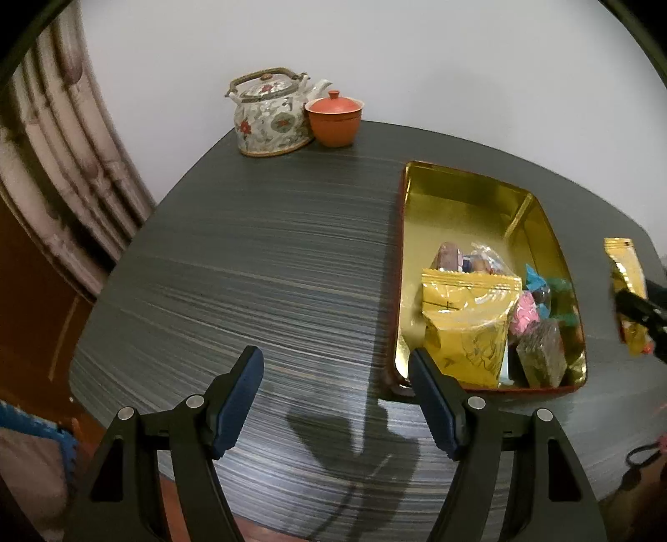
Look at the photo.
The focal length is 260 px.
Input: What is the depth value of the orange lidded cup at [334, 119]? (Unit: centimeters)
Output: 30.7 cm
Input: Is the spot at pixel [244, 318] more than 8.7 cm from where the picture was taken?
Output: yes
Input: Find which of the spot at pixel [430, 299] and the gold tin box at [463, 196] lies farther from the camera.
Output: the gold tin box at [463, 196]
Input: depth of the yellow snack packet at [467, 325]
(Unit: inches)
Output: 5.6 in
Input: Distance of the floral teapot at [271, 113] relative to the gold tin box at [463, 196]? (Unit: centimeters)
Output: 28.1 cm
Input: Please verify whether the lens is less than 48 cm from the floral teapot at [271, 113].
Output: yes
